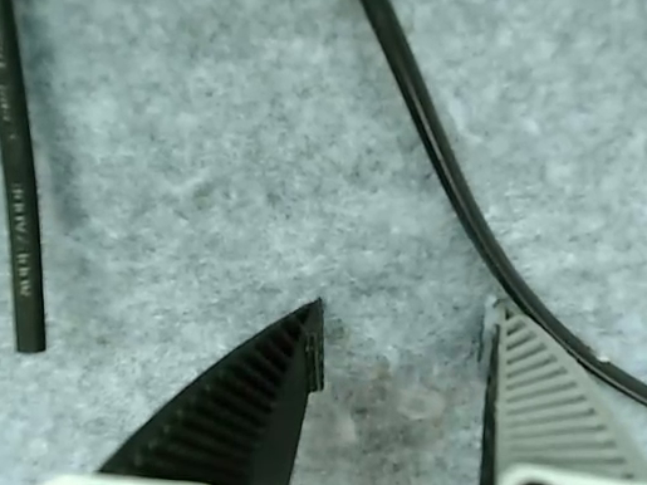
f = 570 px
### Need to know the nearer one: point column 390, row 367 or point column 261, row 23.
point column 261, row 23

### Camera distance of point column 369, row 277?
approximately 118 mm

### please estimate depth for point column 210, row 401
approximately 95 mm

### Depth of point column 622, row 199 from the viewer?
approximately 107 mm

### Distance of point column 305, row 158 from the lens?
approximately 108 mm

